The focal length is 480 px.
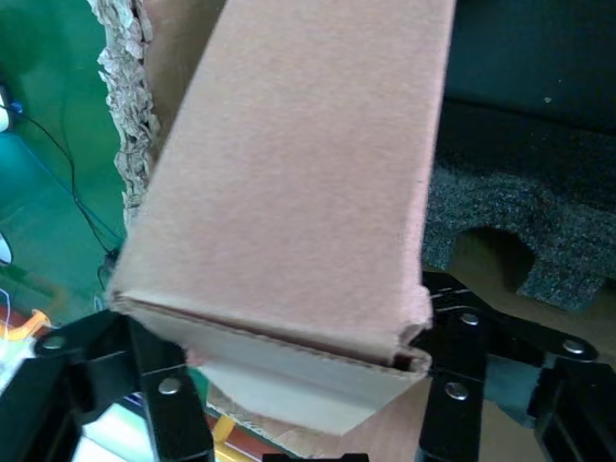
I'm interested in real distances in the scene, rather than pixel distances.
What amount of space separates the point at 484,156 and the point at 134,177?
21.5 centimetres

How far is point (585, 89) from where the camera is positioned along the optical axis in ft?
1.066

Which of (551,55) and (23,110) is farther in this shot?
(23,110)

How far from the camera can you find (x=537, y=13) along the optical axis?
0.309 m

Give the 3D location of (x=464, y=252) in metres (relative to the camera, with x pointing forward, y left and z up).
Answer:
(0.363, -0.115, -0.016)

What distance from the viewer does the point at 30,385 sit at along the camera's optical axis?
0.308ft

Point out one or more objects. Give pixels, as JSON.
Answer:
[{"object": "small box", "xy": [303, 172]}]

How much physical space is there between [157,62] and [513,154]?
23.0cm

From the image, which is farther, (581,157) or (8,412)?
(581,157)

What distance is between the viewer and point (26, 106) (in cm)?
157.8

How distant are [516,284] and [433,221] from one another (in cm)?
7.2

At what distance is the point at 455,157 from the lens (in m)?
0.306

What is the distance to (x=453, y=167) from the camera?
0.298 meters

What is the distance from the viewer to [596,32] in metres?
0.304

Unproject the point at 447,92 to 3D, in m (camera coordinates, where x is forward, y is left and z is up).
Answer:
(0.359, -0.100, 0.101)

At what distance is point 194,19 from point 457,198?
19.5cm

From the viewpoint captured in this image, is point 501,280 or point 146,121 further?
point 501,280

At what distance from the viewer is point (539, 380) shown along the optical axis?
121mm
